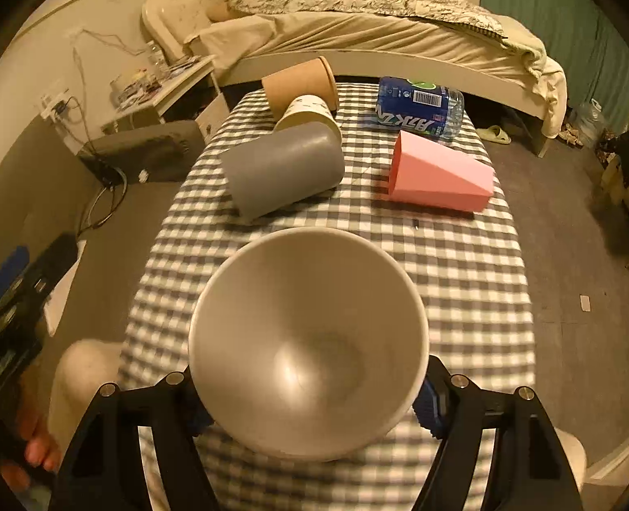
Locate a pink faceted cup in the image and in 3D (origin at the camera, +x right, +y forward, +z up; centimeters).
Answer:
(439, 173), at (10.5, 18.7, 7.0)

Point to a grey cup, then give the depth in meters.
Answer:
(283, 171), 0.202 meters

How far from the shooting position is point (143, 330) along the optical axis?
0.20 metres

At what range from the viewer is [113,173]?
62.7 centimetres

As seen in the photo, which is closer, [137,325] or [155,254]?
[137,325]

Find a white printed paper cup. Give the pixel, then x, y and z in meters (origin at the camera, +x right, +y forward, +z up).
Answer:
(308, 114), at (-0.006, 0.216, 0.135)

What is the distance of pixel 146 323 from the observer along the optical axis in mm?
203

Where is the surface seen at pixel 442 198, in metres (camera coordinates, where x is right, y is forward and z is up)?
(0.114, 0.201, 0.052)

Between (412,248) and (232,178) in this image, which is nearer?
(232,178)

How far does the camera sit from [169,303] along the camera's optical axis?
21.2 centimetres

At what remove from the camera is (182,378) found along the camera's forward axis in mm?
77

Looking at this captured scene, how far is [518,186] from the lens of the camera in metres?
0.87

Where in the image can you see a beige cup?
[308,339]

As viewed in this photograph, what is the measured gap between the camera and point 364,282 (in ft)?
0.34

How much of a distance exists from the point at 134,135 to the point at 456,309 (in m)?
0.86

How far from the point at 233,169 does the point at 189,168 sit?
50.7cm

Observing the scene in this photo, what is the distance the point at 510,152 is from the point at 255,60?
138.6 cm

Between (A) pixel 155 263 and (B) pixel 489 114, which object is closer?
(A) pixel 155 263

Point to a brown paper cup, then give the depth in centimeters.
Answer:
(301, 83), 26.5 centimeters

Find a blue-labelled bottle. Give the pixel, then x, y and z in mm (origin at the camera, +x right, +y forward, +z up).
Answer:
(418, 106), at (124, 249, 181)

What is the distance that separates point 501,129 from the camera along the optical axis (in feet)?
3.23

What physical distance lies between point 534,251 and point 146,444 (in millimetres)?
1186

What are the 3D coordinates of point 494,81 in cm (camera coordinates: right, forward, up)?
(81.9, 72.3, 80.8)
